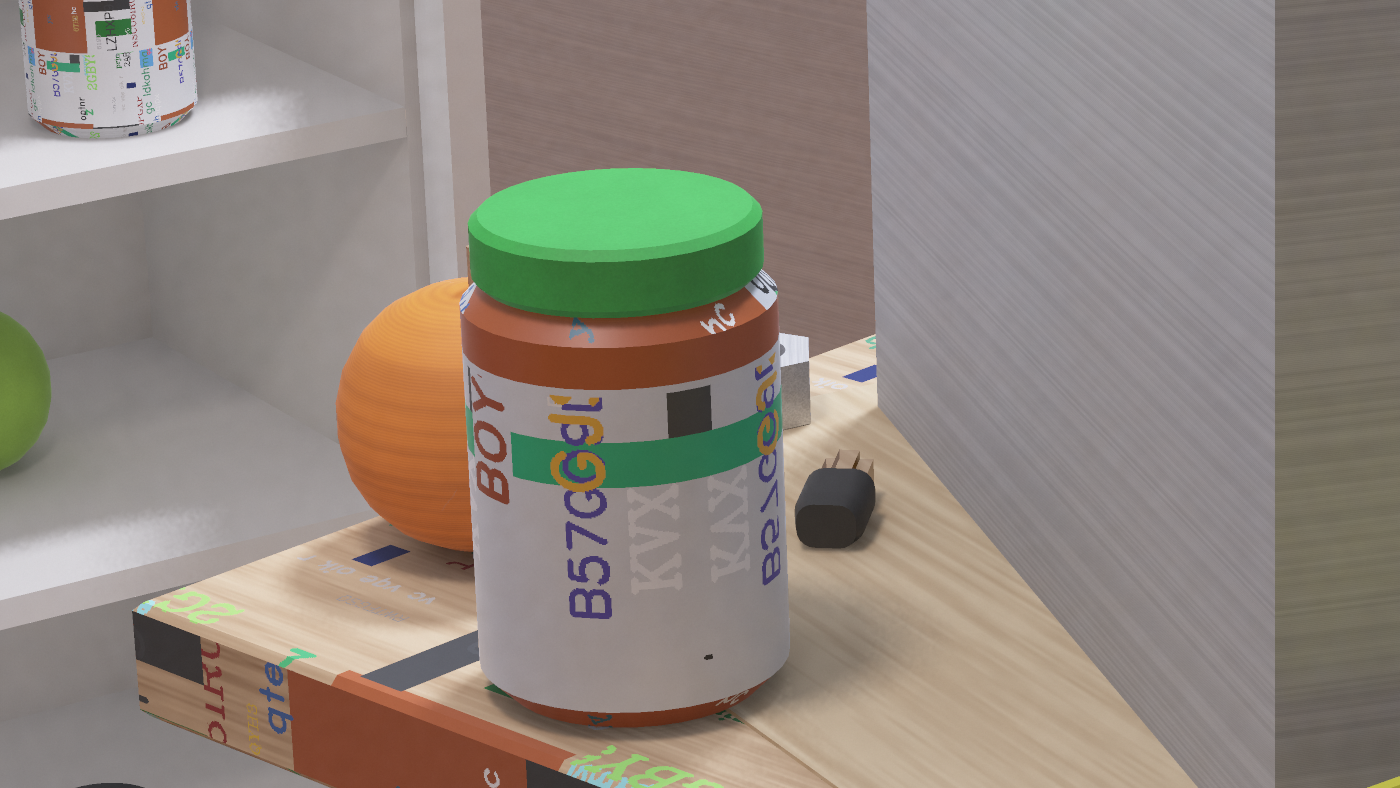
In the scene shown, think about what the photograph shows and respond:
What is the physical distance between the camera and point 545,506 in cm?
106.9

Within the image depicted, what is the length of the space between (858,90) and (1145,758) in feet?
12.540

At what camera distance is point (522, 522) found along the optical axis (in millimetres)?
1074

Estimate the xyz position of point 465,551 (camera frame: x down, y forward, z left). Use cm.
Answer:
(3.7, 119.5, 5.6)

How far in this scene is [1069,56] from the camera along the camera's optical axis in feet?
3.538

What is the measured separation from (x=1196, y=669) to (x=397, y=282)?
1.216 m

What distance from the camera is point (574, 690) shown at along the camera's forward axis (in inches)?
42.57

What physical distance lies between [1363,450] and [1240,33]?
0.279 ft

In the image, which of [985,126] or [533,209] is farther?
[985,126]

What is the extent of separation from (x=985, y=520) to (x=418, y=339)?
142mm

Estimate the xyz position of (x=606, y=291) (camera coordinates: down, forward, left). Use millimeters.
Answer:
(-21, 1052, 20)

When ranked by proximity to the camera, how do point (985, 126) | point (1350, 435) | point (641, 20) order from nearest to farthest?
point (1350, 435), point (985, 126), point (641, 20)

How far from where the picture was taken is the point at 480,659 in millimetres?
1106

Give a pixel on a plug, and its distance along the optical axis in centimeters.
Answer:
[836, 501], 118.0 centimeters

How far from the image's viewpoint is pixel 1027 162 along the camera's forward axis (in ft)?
3.673

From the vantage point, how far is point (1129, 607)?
108.1cm

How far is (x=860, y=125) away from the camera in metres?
4.751

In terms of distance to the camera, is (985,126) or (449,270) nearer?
(985,126)
